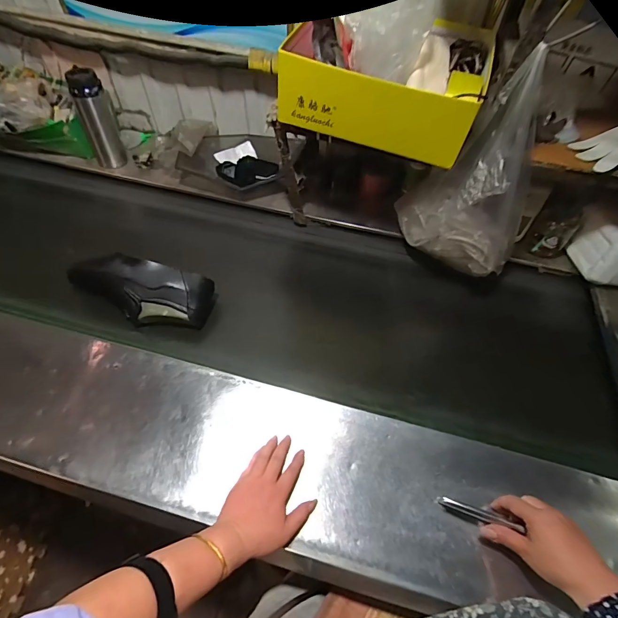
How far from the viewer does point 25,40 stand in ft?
3.44

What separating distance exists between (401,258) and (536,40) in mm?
493

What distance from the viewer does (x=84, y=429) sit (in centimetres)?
59.2

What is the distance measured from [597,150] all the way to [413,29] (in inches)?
15.26

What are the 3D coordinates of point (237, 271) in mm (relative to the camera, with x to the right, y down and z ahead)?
(-174, -91, 912)

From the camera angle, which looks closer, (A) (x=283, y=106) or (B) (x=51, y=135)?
(A) (x=283, y=106)

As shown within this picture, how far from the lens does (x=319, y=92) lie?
0.63 meters

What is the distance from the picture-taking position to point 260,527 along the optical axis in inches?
19.17

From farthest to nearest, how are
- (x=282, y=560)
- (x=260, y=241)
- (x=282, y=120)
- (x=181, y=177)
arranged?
(x=181, y=177) > (x=260, y=241) > (x=282, y=120) > (x=282, y=560)

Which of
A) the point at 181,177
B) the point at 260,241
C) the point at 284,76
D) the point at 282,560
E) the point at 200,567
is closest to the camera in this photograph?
the point at 200,567

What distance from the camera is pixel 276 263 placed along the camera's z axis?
36.10 inches

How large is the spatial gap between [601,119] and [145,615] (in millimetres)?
1002

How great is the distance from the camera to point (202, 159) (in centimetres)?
100.6

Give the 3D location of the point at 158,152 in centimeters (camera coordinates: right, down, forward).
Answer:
(-41.9, -43.7, 103.8)

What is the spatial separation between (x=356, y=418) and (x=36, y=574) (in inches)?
47.62

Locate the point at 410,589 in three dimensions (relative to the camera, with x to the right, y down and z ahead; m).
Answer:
(0.133, 0.369, 0.490)

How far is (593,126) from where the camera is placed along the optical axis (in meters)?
0.69

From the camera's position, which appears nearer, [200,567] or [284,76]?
[200,567]

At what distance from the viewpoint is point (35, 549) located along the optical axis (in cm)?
114.4

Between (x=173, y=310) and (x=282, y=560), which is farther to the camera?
(x=173, y=310)

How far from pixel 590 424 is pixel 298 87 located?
2.753 feet

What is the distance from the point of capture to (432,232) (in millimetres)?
764

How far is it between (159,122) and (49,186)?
36.9cm
